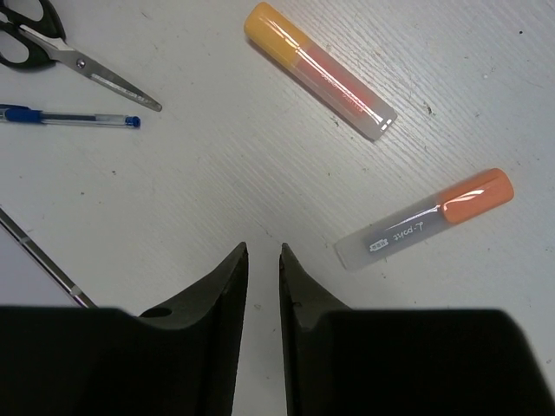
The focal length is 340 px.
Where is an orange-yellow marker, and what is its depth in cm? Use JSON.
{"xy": [269, 29], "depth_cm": 21.8}
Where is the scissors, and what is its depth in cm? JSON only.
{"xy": [43, 36], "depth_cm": 26.1}
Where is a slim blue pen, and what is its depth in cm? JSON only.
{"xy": [10, 113], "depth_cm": 27.0}
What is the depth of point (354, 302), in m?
0.250
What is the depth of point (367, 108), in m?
0.219
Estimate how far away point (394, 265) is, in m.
0.241
